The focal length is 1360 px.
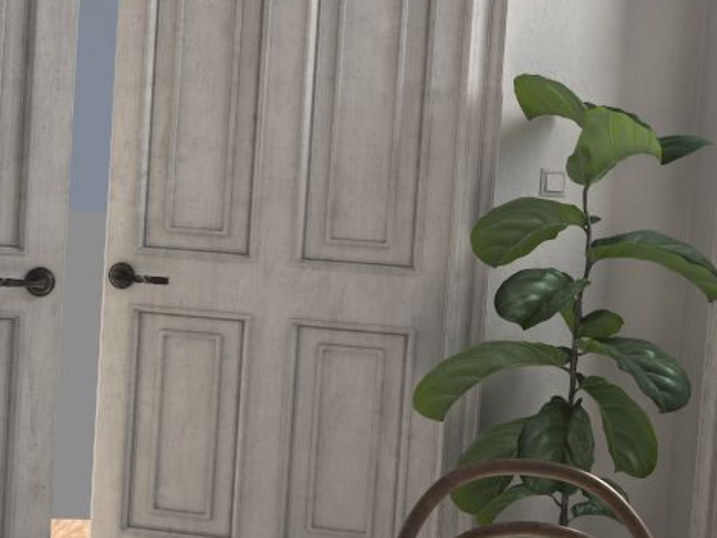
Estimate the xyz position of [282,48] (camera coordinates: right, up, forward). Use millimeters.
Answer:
(-223, 643, 3938)

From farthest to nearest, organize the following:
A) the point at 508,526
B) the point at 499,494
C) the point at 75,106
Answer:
the point at 75,106
the point at 499,494
the point at 508,526

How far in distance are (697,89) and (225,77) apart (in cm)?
139

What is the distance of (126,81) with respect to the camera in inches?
159

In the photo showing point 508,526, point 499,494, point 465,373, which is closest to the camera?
point 508,526

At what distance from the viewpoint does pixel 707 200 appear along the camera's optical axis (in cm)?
391

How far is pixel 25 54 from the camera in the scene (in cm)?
361

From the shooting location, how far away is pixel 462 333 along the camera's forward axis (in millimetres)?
3882

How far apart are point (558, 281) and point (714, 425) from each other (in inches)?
26.9

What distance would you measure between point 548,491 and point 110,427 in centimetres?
142

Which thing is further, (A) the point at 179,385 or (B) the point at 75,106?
(B) the point at 75,106

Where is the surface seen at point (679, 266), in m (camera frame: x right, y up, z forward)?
(0.83, 0.01, 3.53)

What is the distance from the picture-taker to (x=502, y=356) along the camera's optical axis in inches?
142

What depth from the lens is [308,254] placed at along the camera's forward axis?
3.97 m

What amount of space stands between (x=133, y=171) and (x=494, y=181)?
108 centimetres

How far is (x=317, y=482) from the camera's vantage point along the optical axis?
4.00m

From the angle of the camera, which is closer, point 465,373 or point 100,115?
point 465,373

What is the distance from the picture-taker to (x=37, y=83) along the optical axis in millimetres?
3608

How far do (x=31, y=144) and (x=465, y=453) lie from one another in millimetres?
1439

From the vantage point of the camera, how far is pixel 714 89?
3896 millimetres

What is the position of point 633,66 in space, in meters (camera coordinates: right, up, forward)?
(0.80, 0.59, 3.94)

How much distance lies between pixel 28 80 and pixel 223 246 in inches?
30.3
